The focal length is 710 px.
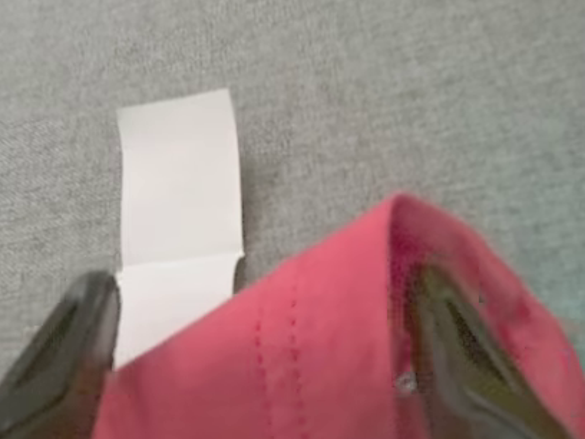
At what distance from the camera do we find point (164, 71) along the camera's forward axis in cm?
17.0

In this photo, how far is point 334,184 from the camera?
0.137m

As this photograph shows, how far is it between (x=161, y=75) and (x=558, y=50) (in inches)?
3.47

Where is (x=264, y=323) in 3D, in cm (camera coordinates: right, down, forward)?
(-0.4, 1.4, 9.6)

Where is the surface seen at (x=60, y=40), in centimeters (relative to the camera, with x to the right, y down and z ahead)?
(-6.4, -4.9, 19.2)

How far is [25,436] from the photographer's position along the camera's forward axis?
7.4 cm

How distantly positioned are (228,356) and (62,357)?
0.074 feet

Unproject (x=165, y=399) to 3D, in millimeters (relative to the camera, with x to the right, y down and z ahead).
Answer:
(-18, 25, 97)

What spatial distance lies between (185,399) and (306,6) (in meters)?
0.107

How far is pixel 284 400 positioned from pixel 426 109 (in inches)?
2.81

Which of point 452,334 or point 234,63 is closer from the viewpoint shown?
point 452,334

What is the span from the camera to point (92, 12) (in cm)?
19.6

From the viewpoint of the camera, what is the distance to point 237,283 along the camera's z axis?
130mm

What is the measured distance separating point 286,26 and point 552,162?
0.233ft

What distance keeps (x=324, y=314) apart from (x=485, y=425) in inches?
1.02

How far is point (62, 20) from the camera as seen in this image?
198 mm

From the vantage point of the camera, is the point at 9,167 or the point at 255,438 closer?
the point at 255,438

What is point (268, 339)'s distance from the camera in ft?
0.314

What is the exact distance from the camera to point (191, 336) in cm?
9.9

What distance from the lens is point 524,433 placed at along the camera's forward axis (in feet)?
0.247
